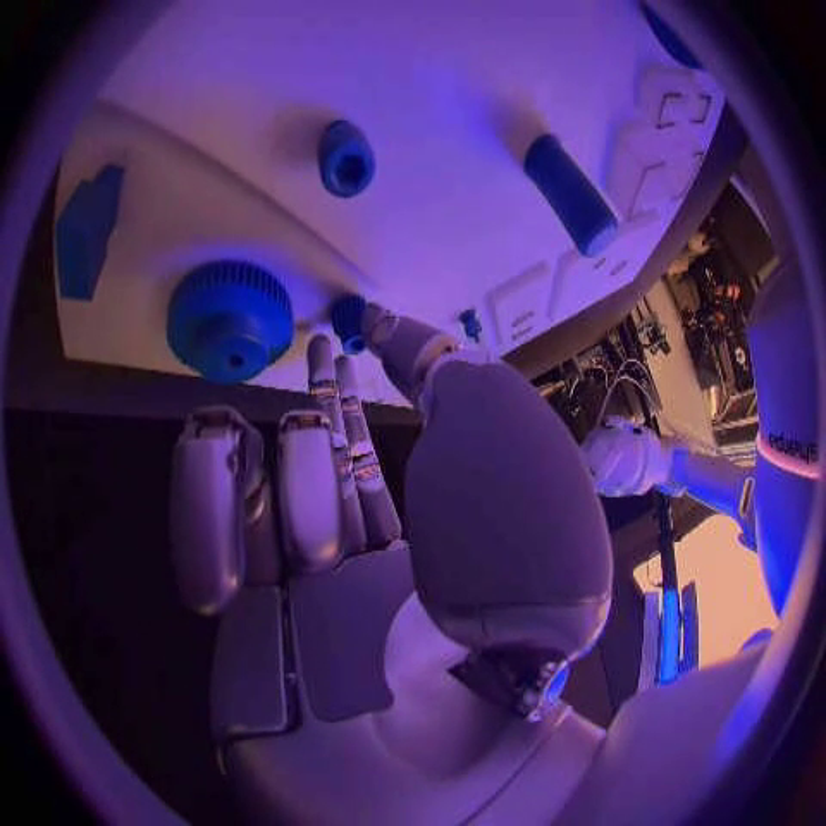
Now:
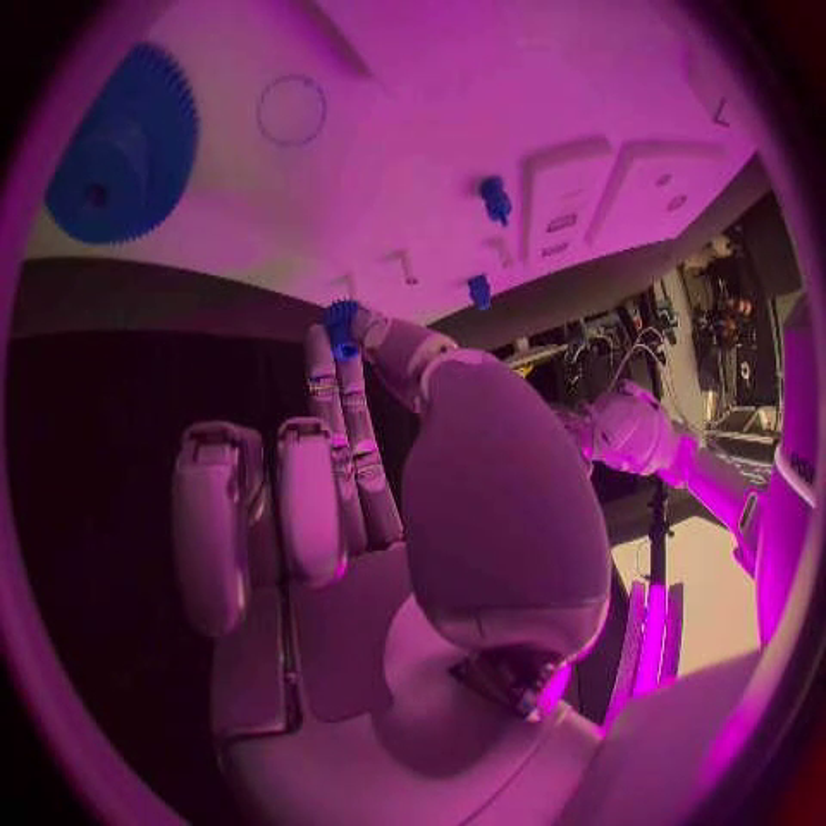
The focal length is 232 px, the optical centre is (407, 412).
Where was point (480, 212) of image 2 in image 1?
[460, 329]
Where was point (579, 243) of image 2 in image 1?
[541, 322]
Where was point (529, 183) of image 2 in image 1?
[491, 308]
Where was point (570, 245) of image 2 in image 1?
[534, 326]
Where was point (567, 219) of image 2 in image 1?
[526, 315]
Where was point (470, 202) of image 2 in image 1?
[452, 327]
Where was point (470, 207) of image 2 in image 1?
[453, 329]
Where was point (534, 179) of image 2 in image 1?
[494, 306]
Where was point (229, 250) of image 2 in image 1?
[292, 378]
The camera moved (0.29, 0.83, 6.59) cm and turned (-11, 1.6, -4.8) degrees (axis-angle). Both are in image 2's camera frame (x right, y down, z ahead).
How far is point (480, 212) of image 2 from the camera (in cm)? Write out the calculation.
Match in image 1: (460, 329)
Lens distortion: too large to triangulate
Depth ≈ 12.2 cm
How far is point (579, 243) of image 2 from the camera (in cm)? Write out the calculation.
Match in image 1: (541, 322)
Lens distortion: too large to triangulate
Depth ≈ 15.6 cm
